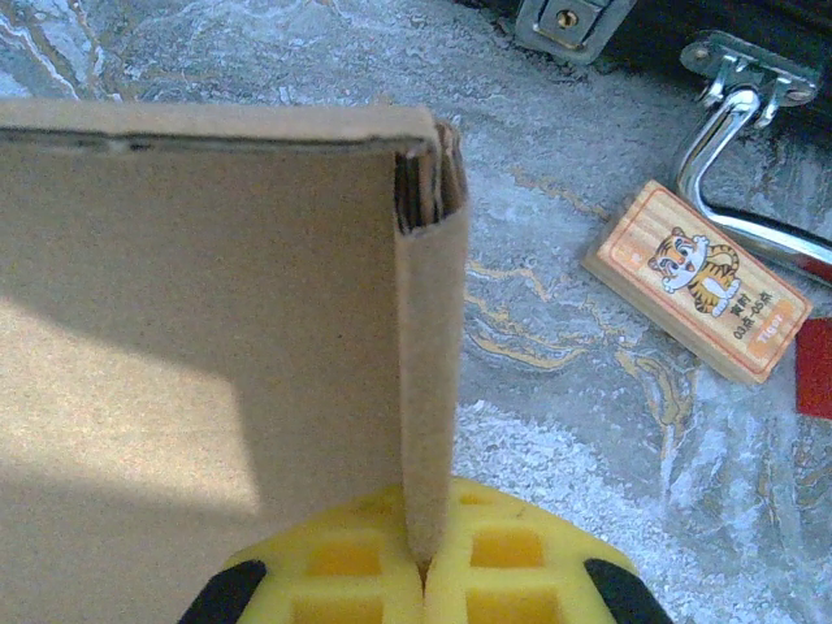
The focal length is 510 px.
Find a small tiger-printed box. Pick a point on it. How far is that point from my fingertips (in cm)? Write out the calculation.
Where the fingertips would meet: at (423, 504), depth ≈ 9.3 cm
Small tiger-printed box: at (700, 286), depth ≈ 14.2 cm
Ahead = object depth − fingertip depth = 14.2 − 9.3 = 4.9 cm
Right of the fingertips ≈ 7.9 cm
Down from the fingertips ≈ -4.3 cm
Total distance = √(ahead² + right² + down²) = √(4.9² + 7.9² + (-4.3)²) = 10.2 cm
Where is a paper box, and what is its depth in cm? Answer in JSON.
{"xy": [232, 280], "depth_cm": 8.9}
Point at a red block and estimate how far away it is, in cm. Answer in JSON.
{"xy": [807, 354], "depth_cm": 15.3}
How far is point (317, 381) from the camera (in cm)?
10.0
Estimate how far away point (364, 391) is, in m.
0.10
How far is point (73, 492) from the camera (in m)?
0.12
